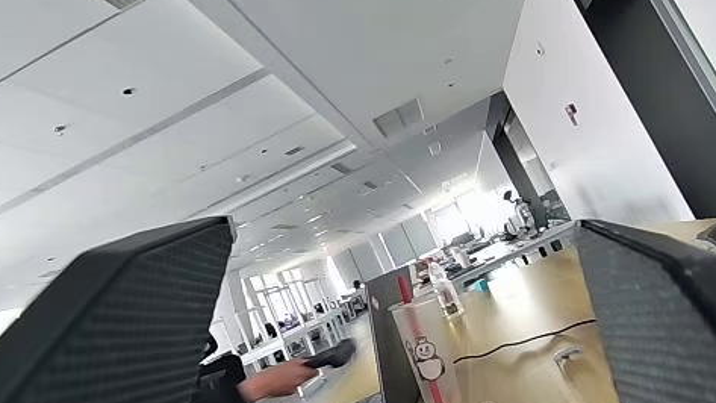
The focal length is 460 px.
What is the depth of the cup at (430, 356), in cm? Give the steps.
Real size ~ 6.6 cm
Opposite edges: (411, 363), (451, 349)
Size in the image = sqrt((451 - 411)**2 + (363 - 349)**2) = 42 px
Distance = focal length * real size / size in the image = 460 * 6.6 / 42 = 72.3 cm
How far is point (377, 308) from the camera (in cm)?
67.6
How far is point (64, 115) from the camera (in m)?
2.505
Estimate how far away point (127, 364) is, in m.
0.065
